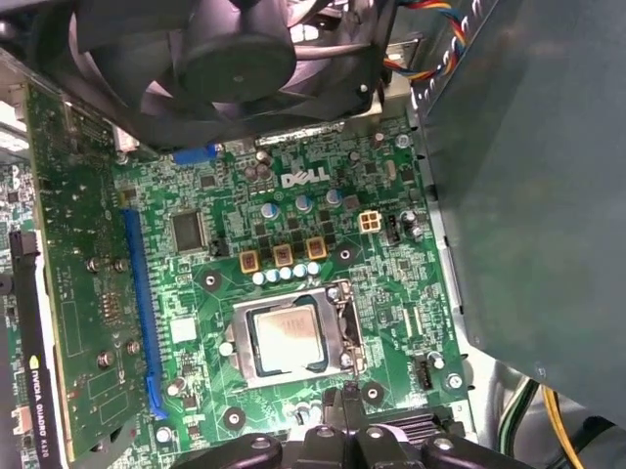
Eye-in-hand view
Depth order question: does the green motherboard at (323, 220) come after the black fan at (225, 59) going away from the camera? yep
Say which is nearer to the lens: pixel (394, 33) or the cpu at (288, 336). pixel (394, 33)
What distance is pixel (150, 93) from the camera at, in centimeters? ~14.3cm
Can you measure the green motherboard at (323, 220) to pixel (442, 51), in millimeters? ~99mm
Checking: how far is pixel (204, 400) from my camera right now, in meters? ~0.207m
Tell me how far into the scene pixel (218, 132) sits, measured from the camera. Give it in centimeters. ~16.3cm
